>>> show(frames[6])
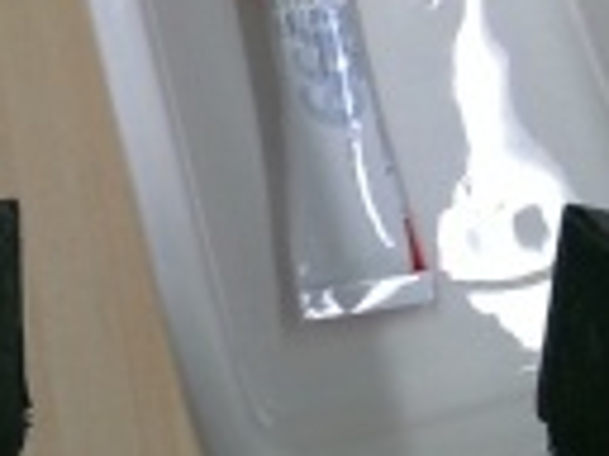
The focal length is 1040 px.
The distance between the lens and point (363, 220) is 10.1 inches.
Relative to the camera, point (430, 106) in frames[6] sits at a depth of 11.2 inches.
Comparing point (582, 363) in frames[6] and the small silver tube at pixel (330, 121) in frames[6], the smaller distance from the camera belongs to point (582, 363) in frames[6].
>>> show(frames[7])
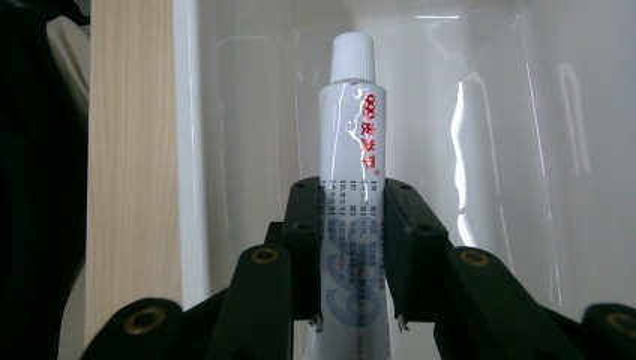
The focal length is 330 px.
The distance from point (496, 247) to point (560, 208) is 1.8 inches.
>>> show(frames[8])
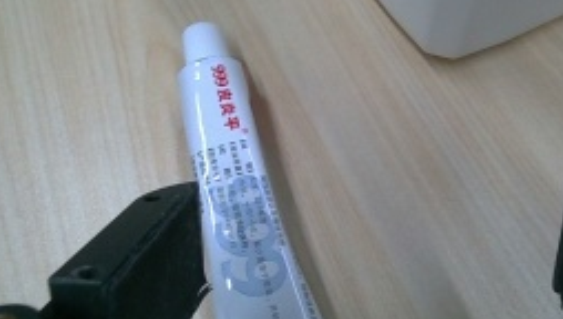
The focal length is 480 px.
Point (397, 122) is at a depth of 6.0 inches.
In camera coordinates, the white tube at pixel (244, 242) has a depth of 4.8 inches.
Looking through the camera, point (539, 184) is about 5.5 inches away.
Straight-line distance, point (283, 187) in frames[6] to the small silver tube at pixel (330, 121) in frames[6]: 0.9 inches.
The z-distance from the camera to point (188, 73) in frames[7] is 8.8 inches.
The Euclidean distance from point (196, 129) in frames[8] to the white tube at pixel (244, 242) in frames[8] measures 1.4 inches.
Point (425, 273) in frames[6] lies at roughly 10.2 inches from the camera.
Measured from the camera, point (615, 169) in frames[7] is 7.8 inches away.
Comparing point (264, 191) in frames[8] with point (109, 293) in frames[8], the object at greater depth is point (264, 191) in frames[8].
